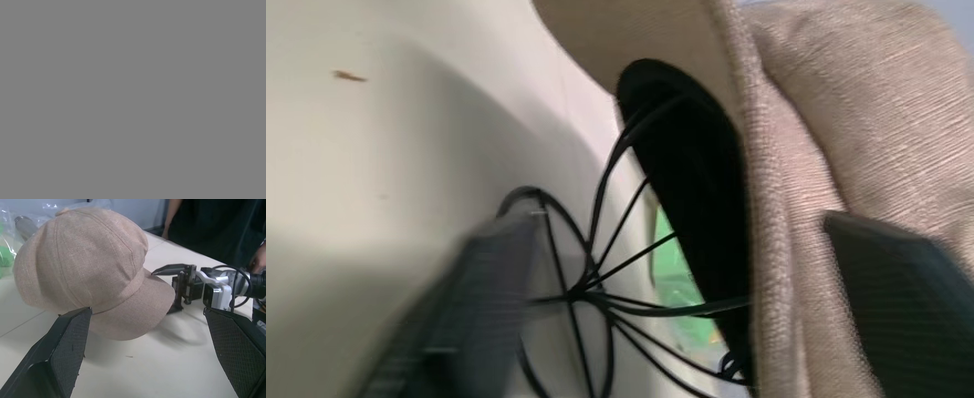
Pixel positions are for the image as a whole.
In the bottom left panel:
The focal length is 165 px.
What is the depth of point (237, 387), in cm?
7.0
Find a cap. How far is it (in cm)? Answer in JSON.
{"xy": [83, 261], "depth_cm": 15.7}
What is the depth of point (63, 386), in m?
0.063
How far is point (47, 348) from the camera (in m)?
0.059
